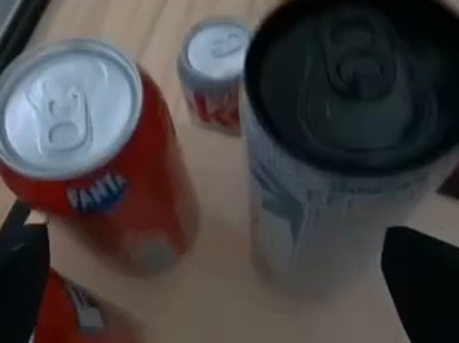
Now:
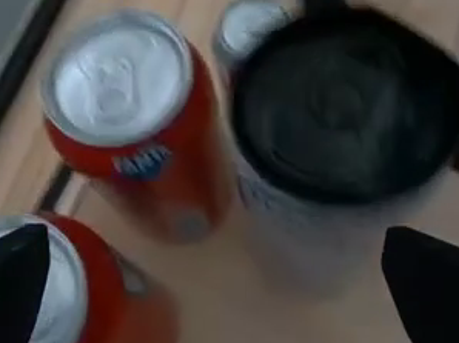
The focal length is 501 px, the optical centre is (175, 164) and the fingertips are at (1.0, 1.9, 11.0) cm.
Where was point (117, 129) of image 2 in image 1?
[70, 162]
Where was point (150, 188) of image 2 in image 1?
[108, 219]
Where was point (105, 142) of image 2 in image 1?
[57, 175]
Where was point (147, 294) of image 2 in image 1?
[106, 329]
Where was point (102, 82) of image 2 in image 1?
[51, 113]
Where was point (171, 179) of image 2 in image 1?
[131, 208]
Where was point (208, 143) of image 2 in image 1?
[168, 171]
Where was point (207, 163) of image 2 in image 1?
[168, 191]
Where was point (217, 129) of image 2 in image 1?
[177, 157]
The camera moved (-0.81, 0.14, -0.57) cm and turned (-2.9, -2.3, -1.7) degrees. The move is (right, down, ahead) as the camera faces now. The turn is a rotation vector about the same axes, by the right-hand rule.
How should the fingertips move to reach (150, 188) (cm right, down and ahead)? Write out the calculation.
Same point in image 1: (108, 219)
Lens distortion: small
Corrected for the turn = (108, 219) rotated by (2.9, 2.3, 1.7) degrees = (127, 192)
Shift in x = 127 - 150 = -23 px
Pixels from centre = 127 - 175 = -48 px
Depth = (focal length · move right - pixels from centre · move ahead) / shift = (501 · (-0.81) - (-48) · (-0.57)) / (-23) = (-405.81 - 27.36) / (-23) = -433.17 / (-23) = 18.8 cm
Right of the camera = (x - centre x) · depth / focal length = (150 - 175) · 18.8 / 501 = -0.9 cm
Down from the camera = (y - centre y) · depth / focal length = (188 - 164) · 18.8 / 501 = 0.9 cm
From the fingertips = (right, down, depth) - fingertips = (-0.9, 0.9, 18.8) - (1.0, 1.9, 11.0) = (-1.9, -1.0, 7.8) cm
Between the fingers? no
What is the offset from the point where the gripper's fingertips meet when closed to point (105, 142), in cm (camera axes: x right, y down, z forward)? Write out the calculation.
Same point in image 1: (57, 175)
Lens distortion: small
Corrected for the turn = (57, 175) rotated by (2.9, 2.3, 1.7) degrees = (78, 146)
Shift in x = 78 - 105 = -27 px
Pixels from centre = 78 - 175 = -97 px
Depth = (focal length · move right - pixels from centre · move ahead) / shift = (501 · (-0.81) - (-97) · (-0.57)) / (-27) = (-405.81 - 55.29) / (-27) = -461.1 / (-27) = 17.1 cm
Right of the camera = (x - centre x) · depth / focal length = (105 - 175) · 17.1 / 501 = -2.4 cm
Down from the camera = (y - centre y) · depth / focal length = (142 - 164) · 17.1 / 501 = -0.8 cm
From the fingertips = (right, down, depth) - fingertips = (-2.4, -0.8, 17.1) - (1.0, 1.9, 11.0) = (-3.4, -2.7, 6.1) cm
Between the fingers? no
